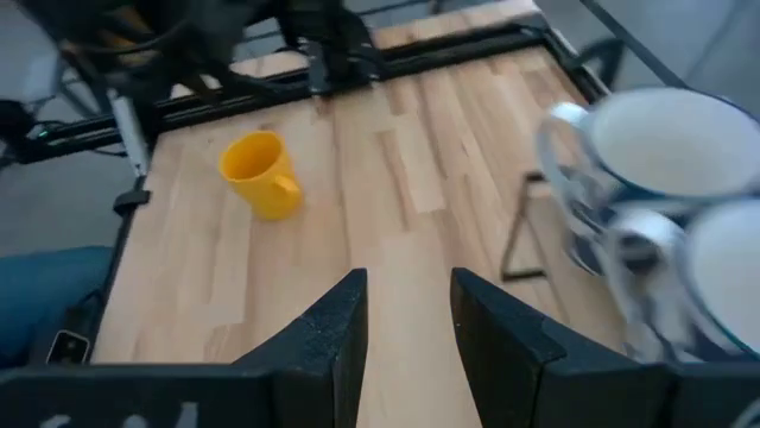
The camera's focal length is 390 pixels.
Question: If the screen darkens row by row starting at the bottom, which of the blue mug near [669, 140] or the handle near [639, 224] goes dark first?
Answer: The handle

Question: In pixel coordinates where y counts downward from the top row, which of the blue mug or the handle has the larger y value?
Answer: The handle

